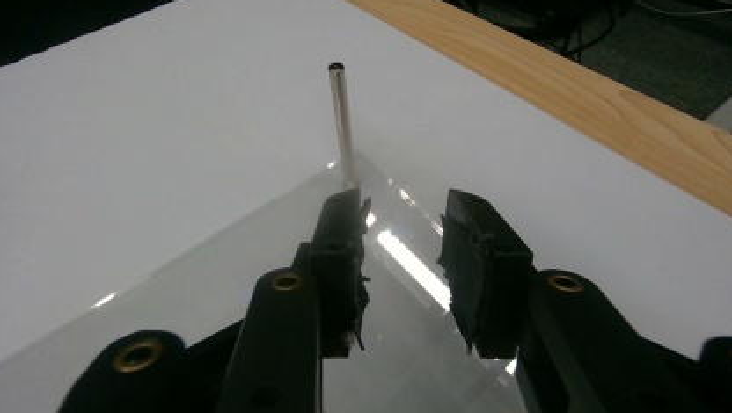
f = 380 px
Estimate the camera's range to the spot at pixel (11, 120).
25 cm.

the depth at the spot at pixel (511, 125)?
21 cm.

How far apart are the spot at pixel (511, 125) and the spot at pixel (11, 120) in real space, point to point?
31 cm.

